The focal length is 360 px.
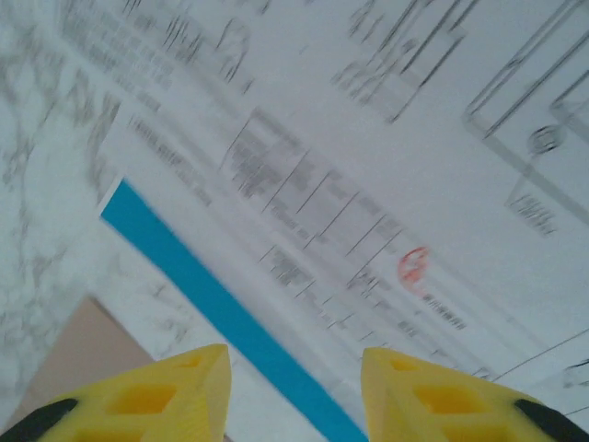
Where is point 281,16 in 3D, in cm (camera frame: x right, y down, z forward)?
(-0.5, -8.4, 14.5)

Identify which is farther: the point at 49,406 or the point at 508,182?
the point at 508,182

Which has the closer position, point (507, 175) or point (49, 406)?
point (49, 406)

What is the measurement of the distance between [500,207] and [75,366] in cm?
34.5

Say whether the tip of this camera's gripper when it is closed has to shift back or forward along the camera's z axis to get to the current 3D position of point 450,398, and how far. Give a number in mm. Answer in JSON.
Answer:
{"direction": "back", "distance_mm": 23}

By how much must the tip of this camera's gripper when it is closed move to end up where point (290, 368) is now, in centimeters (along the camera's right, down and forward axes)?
(-0.3, 5.0, 12.1)

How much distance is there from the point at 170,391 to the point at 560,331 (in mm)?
155

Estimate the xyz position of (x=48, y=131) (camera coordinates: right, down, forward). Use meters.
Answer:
(-0.152, -0.057, 0.221)

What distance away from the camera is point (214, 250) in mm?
204

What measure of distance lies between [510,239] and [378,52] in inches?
3.52

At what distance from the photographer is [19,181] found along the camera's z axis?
25.0cm

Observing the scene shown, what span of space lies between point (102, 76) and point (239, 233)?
0.110m

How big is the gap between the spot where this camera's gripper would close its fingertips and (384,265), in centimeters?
8.7

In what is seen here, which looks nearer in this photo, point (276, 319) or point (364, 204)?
point (364, 204)

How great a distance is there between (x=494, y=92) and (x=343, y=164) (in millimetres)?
62

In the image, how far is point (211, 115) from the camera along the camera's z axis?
174 millimetres

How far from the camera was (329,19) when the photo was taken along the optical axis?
139mm

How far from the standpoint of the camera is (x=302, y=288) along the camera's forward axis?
19.0 cm

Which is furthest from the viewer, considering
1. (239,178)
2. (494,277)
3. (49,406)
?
(239,178)

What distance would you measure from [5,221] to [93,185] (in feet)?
0.365

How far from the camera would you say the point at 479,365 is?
0.167 metres

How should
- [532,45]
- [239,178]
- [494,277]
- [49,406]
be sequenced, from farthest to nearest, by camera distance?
[239,178]
[494,277]
[532,45]
[49,406]

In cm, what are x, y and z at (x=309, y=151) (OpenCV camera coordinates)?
(0.7, -3.2, 16.2)

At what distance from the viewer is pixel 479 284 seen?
0.154m

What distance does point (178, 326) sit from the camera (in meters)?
0.240

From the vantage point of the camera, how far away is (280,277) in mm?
193

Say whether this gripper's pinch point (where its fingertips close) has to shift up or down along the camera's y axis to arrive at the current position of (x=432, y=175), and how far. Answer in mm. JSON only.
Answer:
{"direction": "up", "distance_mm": 56}
